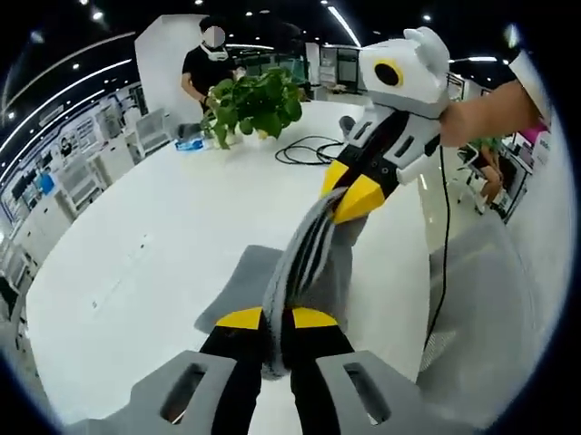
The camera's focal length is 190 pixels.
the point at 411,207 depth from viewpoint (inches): 16.3
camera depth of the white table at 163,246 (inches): 14.4
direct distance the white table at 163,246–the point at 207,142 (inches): 20.5
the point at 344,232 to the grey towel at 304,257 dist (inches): 2.5
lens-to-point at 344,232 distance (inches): 7.0
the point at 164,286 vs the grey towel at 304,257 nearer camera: grey towel at 304,257
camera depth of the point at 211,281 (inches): 12.0
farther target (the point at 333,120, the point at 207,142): point at 333,120
